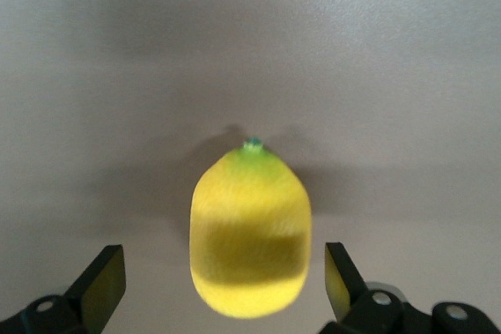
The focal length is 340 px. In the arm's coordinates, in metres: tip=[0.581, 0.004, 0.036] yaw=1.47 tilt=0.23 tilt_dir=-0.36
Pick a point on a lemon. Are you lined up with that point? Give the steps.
Lemon: at (250, 237)
Going straight down, the gripper lands at: (225, 248)
Error right in the picture ≈ 0.013 m
Error up in the picture ≈ 0.019 m
Picture right, in the arm's axes = (cos(yaw), sin(yaw)) = (cos(1.47), sin(1.47)) = (0.101, 0.995)
Picture up, in the arm's axes = (-sin(yaw), cos(yaw)) = (-0.995, 0.101)
Move = error right × picture right + error up × picture up = 0.013 × (0.101, 0.995) + 0.019 × (-0.995, 0.101) = (-0.018, 0.015) m
New position = tip + move = (0.581, 0.004) + (-0.018, 0.015) = (0.563, 0.019) m
Length of the move = √((-0.018)² + 0.015²) = 0.023 m
Lined up (within 0.02 m)? 0.023 ≥ 0.02, so no
